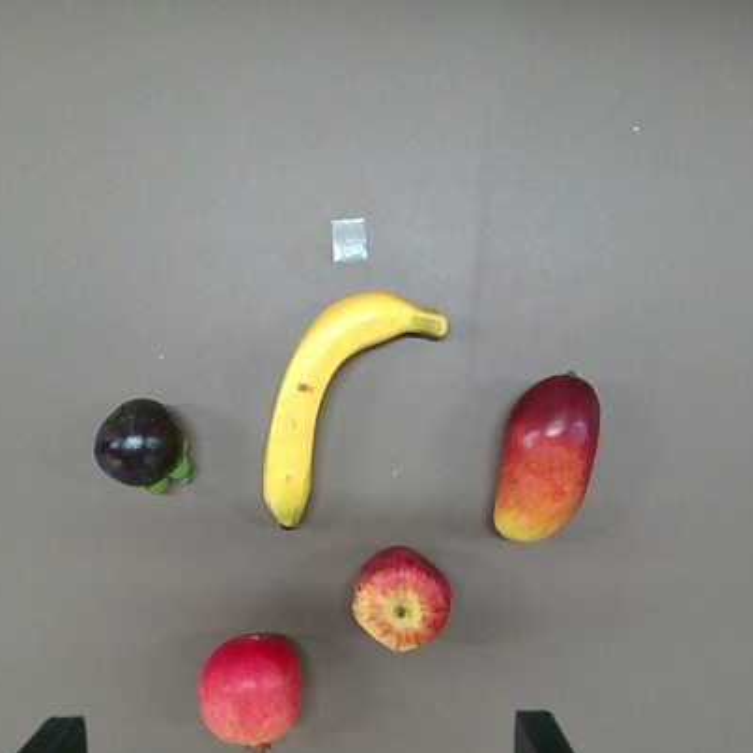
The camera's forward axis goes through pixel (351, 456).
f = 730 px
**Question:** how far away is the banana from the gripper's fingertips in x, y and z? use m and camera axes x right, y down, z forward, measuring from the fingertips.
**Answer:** (0.016, -0.154, 0.333)

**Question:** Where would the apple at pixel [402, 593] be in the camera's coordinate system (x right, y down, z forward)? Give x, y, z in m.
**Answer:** (0.035, 0.094, 0.498)

